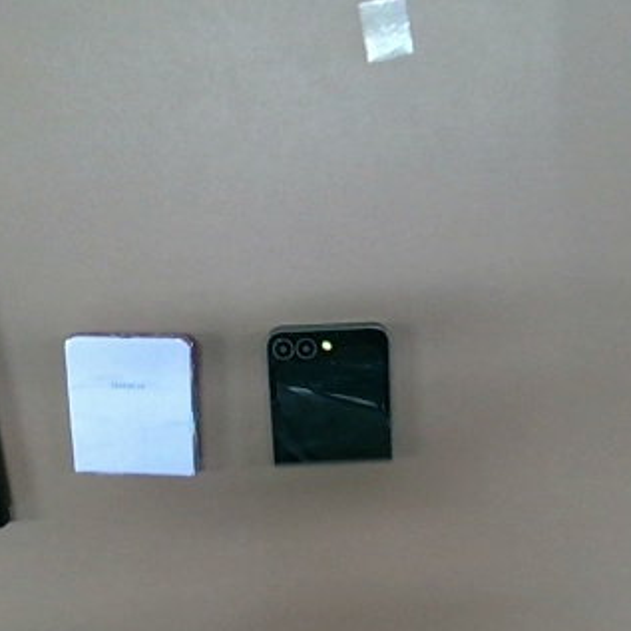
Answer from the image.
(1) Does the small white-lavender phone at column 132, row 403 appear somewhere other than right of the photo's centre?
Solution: yes
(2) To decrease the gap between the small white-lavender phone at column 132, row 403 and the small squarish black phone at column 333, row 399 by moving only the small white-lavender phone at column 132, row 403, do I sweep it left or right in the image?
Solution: right
